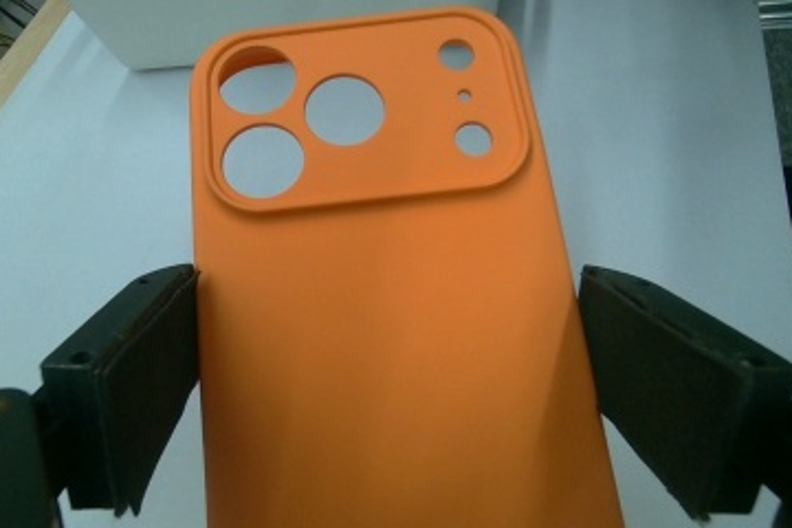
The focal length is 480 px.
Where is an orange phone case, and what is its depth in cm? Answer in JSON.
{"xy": [401, 412], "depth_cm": 8.1}
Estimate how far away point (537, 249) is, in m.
0.09
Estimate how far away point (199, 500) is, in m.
0.19
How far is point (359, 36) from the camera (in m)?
0.10
